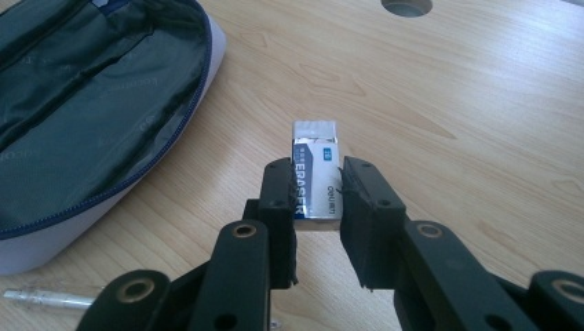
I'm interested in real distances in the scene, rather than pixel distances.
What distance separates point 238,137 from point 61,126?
13.0 centimetres

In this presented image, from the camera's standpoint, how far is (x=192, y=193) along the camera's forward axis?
0.633 feet

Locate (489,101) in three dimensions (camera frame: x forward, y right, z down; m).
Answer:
(0.227, 0.151, -0.049)

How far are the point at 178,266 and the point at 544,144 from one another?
25.4 centimetres

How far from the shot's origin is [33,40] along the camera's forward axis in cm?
22.4

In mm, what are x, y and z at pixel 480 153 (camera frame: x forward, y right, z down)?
(203, 129, -8)

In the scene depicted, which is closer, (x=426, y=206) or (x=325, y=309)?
(x=325, y=309)

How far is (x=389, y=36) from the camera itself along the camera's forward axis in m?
0.268

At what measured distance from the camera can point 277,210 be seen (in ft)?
0.249

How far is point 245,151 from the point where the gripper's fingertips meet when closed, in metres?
0.106

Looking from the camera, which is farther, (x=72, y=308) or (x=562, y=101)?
(x=562, y=101)

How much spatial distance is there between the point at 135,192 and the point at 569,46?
36.4 cm

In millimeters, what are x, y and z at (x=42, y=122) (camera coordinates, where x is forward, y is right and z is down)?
(218, -183, -32)

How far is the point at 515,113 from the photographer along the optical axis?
22.0 centimetres

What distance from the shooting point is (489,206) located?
184 millimetres

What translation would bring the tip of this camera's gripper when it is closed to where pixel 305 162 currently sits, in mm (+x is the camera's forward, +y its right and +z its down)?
(3, -4, -8)

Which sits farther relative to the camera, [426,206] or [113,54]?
[113,54]

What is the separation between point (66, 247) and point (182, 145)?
92 millimetres

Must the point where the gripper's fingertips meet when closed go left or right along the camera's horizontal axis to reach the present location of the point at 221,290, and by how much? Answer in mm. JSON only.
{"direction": "left", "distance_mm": 22}

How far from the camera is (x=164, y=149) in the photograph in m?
0.172

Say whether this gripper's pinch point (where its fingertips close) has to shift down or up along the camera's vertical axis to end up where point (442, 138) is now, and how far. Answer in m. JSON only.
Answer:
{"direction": "up", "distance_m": 0.025}

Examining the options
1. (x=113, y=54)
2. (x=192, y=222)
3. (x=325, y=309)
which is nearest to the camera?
(x=325, y=309)

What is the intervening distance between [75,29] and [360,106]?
9.29 inches

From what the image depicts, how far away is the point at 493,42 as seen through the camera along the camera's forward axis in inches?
10.26

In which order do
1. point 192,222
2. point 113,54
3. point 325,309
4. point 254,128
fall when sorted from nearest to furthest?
point 325,309
point 192,222
point 254,128
point 113,54

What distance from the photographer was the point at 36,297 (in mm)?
163
